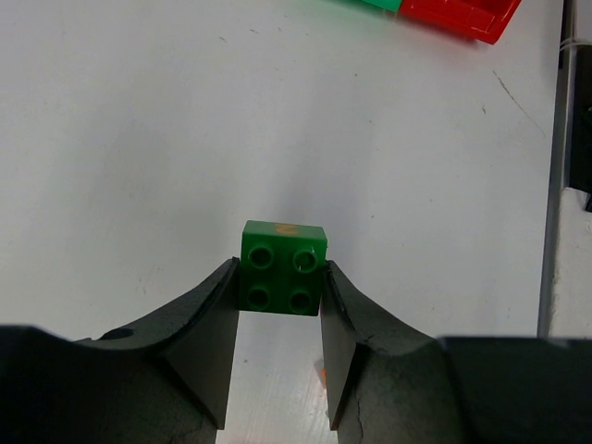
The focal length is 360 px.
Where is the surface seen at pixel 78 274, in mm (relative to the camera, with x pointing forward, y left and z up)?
(313, 189, -44)

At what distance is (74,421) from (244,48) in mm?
406

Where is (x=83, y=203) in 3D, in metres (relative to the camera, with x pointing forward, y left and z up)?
(0.327, 0.192, 0.018)

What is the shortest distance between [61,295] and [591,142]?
0.579 m

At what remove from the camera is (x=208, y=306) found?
0.310 feet

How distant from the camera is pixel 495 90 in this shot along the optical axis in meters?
0.428

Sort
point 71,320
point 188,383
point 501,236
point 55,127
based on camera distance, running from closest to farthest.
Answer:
1. point 188,383
2. point 71,320
3. point 55,127
4. point 501,236

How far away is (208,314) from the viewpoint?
91 mm

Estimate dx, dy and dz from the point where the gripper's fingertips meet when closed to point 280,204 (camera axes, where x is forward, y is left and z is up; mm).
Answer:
(206, 8, 37)

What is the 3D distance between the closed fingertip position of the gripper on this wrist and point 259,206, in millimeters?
208

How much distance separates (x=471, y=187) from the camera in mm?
394

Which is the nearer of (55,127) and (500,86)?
(55,127)

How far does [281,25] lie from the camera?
0.401m

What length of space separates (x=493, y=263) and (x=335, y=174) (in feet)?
0.628

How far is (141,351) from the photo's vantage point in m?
0.054

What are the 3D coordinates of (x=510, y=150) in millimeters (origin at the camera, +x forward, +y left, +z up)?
(413, -248, 85)

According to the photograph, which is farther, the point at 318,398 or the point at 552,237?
the point at 552,237

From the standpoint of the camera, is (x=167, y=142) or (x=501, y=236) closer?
(x=167, y=142)

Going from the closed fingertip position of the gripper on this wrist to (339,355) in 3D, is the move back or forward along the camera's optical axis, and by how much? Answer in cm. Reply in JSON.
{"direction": "back", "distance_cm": 6.6}

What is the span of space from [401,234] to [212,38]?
0.288 metres

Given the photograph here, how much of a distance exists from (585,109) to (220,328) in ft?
1.710

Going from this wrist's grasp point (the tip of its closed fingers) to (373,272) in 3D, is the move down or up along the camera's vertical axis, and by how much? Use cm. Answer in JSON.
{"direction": "down", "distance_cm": 3.0}

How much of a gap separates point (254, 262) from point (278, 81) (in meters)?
0.303

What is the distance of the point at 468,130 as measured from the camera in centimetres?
41.0

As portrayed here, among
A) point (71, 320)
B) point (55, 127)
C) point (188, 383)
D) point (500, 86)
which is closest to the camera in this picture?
point (188, 383)

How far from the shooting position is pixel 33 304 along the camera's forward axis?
0.992 ft

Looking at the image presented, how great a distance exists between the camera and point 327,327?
11.6 centimetres
